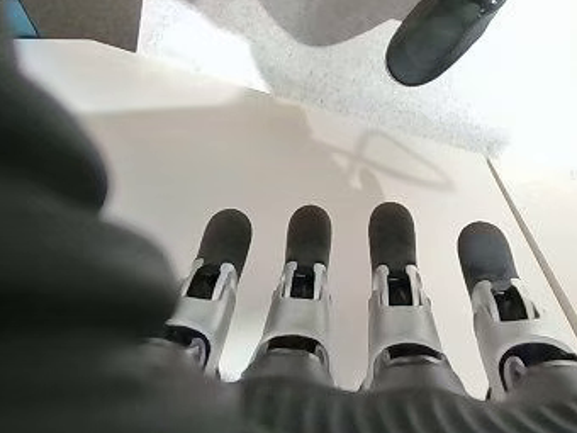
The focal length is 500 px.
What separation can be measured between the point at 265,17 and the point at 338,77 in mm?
98

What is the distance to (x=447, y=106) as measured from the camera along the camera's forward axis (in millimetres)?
523

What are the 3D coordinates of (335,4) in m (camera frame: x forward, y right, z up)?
(0.519, 0.047, 0.215)

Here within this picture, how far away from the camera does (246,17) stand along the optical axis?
0.548 metres

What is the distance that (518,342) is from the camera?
8.7cm

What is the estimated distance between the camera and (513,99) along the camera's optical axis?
0.503 meters

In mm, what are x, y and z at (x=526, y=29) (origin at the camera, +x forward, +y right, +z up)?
(481, 227, 178)

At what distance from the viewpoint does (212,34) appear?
56.3cm

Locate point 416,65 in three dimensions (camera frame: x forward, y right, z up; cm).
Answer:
(50.4, 12.7, 15.0)

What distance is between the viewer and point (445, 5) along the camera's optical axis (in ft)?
1.555

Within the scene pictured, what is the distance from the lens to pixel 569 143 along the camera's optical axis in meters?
0.503

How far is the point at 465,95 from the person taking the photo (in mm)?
514

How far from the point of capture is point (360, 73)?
53.5cm

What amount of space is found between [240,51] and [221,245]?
1.554 feet
